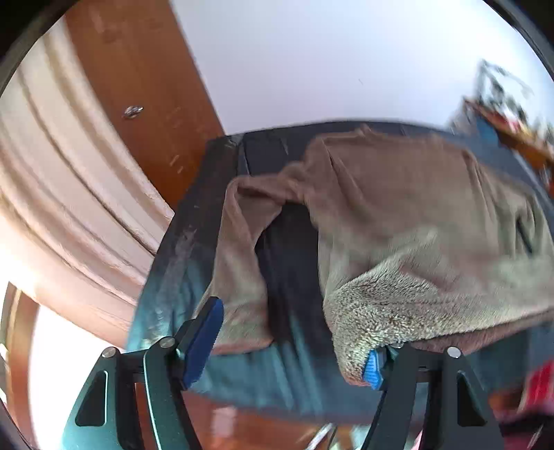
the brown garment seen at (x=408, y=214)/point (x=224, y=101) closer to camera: brown garment seen at (x=408, y=214)
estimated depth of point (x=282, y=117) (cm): 159
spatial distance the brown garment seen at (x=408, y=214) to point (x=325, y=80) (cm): 145
